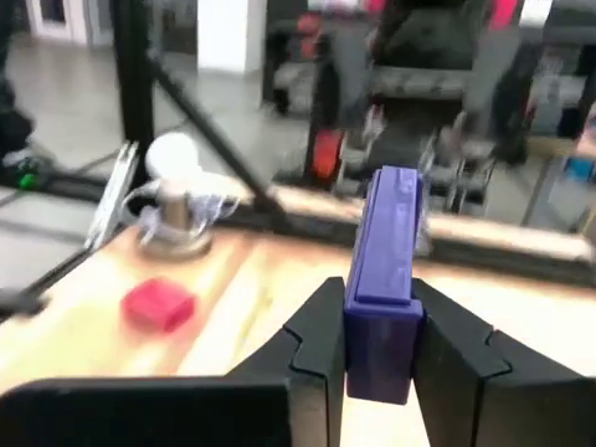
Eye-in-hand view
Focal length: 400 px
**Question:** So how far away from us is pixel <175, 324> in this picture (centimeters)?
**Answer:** It's roughly 41.6 cm from the lens.

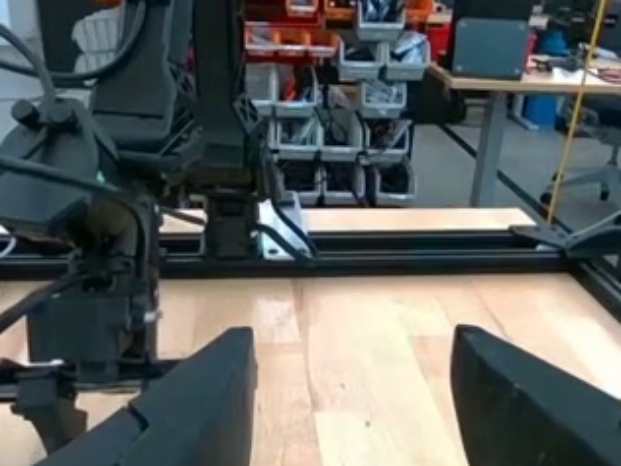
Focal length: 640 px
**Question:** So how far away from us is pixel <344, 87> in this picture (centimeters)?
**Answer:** It's roughly 230.3 cm from the lens.

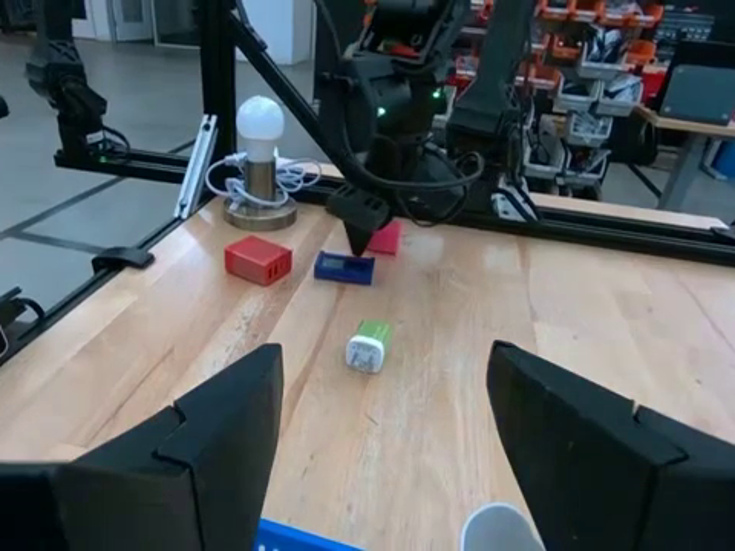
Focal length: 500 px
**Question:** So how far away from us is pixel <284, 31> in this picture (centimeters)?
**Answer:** It's roughly 501.7 cm from the lens.

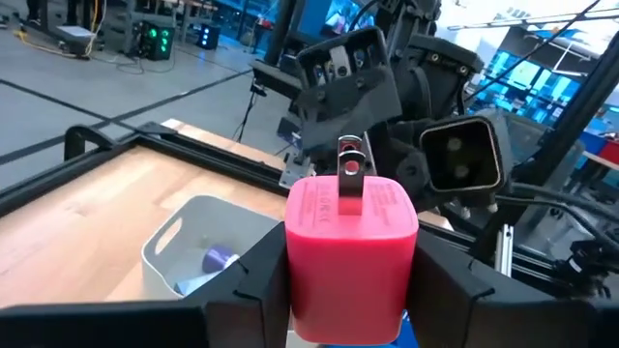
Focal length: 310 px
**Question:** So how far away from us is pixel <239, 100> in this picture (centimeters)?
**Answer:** It's roughly 394.6 cm from the lens.

